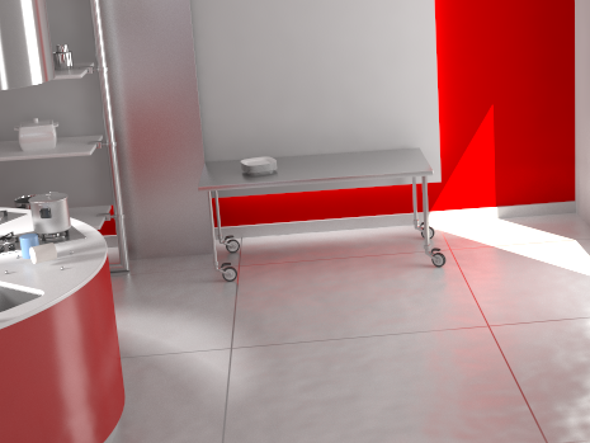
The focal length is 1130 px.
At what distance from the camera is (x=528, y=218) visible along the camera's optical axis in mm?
8585

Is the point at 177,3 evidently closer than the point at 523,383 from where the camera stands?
No

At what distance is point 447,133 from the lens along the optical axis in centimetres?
848

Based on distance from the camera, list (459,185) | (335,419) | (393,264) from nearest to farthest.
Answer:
1. (335,419)
2. (393,264)
3. (459,185)

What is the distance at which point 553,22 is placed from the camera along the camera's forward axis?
8255mm

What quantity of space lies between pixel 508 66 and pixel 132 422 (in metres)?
4.14

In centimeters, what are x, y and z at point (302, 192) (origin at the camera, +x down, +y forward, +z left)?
(-22, 859, -6)

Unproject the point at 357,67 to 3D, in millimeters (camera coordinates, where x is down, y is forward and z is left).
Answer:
(-1097, 8030, -445)

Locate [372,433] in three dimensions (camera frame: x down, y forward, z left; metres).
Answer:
(1.01, 5.39, -0.37)

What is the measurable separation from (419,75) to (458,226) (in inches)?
48.9

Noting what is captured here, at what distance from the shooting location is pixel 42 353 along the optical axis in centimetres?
489

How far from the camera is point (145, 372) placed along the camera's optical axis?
6333 millimetres

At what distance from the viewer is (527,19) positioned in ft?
27.1

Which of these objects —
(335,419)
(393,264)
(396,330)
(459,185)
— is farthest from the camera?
(459,185)

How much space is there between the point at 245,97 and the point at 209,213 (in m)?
1.00

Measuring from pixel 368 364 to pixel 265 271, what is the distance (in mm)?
1847

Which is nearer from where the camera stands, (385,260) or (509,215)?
(385,260)

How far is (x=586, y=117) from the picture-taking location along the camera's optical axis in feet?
26.7

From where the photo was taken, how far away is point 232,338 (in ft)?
22.0

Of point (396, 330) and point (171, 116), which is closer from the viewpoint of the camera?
point (396, 330)

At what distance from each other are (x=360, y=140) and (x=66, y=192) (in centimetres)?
212

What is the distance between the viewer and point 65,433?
5054mm

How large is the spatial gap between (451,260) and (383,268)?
0.48m
